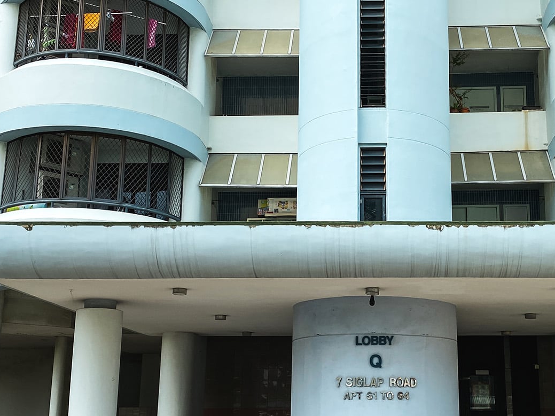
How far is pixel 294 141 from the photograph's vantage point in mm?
19764

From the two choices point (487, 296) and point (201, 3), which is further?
point (201, 3)

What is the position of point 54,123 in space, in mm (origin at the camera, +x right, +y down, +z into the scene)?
(-4715, -1778, 17340)

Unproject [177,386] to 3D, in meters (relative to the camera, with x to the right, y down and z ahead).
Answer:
(-2.43, 4.35, 19.14)

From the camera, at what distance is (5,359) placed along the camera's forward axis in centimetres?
2975

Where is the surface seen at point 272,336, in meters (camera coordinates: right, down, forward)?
(-0.13, 3.44, 20.84)

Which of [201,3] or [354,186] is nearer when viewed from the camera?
[354,186]

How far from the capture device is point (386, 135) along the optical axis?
582 inches

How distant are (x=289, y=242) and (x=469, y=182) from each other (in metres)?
8.92

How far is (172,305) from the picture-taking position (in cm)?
1467

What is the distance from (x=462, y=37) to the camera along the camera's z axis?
19.6m

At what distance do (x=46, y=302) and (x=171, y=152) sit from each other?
5.02 metres

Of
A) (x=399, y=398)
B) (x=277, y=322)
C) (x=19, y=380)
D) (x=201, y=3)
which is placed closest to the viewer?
(x=399, y=398)

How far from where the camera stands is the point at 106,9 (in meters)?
18.5

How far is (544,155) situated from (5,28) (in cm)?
1313

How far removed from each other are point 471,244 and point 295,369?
4818mm

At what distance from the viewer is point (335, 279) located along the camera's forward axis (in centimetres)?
1155

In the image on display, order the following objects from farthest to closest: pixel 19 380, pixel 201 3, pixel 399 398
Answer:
pixel 19 380
pixel 201 3
pixel 399 398

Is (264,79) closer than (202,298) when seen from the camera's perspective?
No

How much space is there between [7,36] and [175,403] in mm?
9461

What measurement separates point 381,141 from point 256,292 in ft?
13.0

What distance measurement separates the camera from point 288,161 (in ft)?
63.9

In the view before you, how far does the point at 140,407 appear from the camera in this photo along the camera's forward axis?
25.4 m
